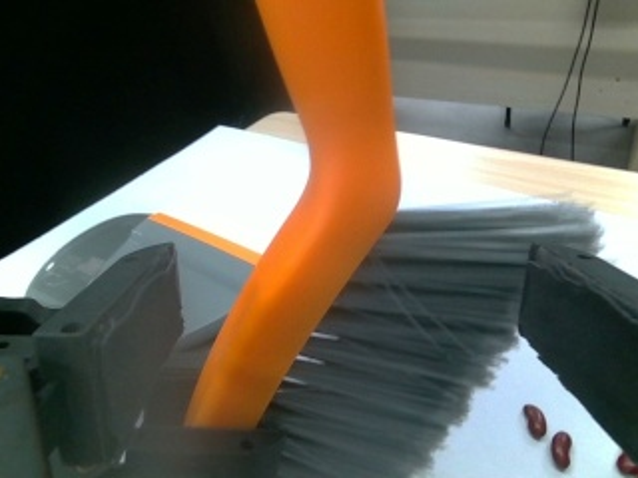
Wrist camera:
Operator: what is distance of pixel (507, 154) to the camera
Robot: 44.7 cm
Operator: Tell me the distance from the camera to pixel (591, 38).
Robot: 116.2 cm
Operator: For the log: distance between pixel (591, 38) and pixel (507, 154)?
Robot: 99.8 cm
Operator: How far is pixel (132, 339) from where the picture was taken?
Robot: 7.5 cm
Operator: What's the depth to pixel (469, 445)?
Robot: 21.0 cm
Operator: How far into the scene is pixel (593, 64), counting from the camera?
Robot: 119.3 cm
